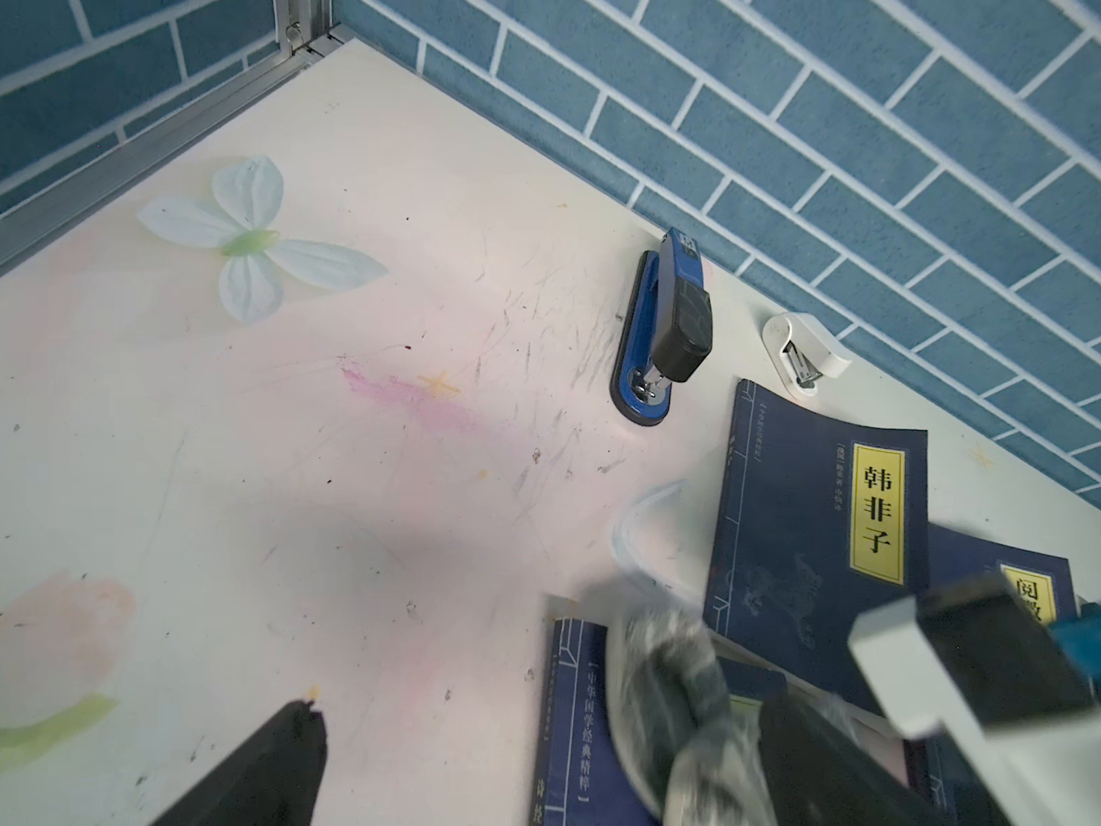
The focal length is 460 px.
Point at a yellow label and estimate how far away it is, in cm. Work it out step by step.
Pixel: (880, 465)
Edge pixels: (876, 577), (878, 448)
Apparent size = √((878 − 876)² + (577 − 448)²) = 129 px
Real size ≈ 8.5 cm
Distance = focal length × real size / apparent size = 460 × 8.5 / 129 = 30.3 cm
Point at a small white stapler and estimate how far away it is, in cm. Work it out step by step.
Pixel: (806, 350)
Edge pixels: (771, 318), (824, 377)
Apparent size = √((824 − 771)² + (377 − 318)²) = 79 px
Real size ≈ 5.9 cm
Distance = focal length × real size / apparent size = 460 × 5.9 / 79 = 34.4 cm
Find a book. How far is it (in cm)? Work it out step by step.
Pixel: (820, 551)
Edge pixels: (717, 519), (927, 580)
Apparent size = √((927 − 717)² + (580 − 519)²) = 219 px
Real size ≈ 13.0 cm
Distance = focal length × real size / apparent size = 460 × 13.0 / 219 = 27.3 cm
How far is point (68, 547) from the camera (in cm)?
17.1
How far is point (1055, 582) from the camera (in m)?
0.322
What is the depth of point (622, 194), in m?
0.431
